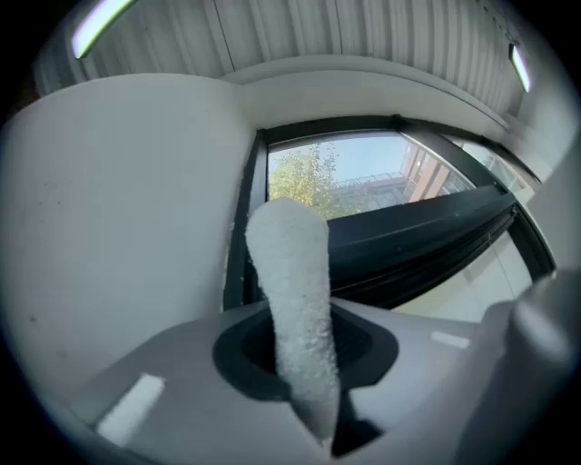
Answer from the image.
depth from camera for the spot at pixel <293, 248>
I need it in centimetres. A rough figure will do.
Somewhere near 9 centimetres.
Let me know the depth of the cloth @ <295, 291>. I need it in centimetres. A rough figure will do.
Depth: 8 centimetres.
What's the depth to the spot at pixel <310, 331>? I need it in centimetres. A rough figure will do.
Maybe 8 centimetres.
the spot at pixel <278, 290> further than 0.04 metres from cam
yes
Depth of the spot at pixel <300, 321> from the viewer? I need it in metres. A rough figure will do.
0.08 metres.
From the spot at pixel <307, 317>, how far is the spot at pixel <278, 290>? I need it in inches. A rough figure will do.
Around 1 inch, point to point.
